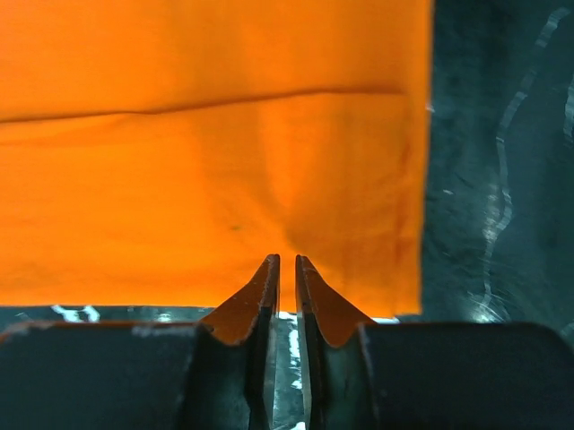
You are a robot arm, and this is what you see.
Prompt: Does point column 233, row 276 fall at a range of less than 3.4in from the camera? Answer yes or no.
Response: no

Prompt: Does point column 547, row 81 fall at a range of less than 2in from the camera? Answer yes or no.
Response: no

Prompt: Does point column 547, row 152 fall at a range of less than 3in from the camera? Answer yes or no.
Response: no

